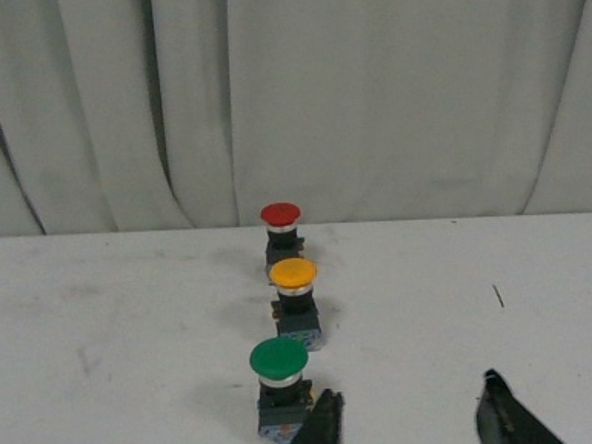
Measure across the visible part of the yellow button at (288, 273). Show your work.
True span ≈ 3.7 cm
Opposite edges: (269, 273), (315, 273)
Span in pixels = 315 - 269 = 46 px
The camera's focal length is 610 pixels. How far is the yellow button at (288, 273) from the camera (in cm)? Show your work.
Distance = focal length · true span / span in pixels = 610 · 3.7 / 46 = 49.1 cm
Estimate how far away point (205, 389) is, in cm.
48.9
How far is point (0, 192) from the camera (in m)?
0.677
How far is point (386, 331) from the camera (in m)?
0.548
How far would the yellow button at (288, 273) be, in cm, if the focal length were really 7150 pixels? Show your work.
Distance = focal length · true span / span in pixels = 7150 · 3.7 / 46 = 575.1 cm
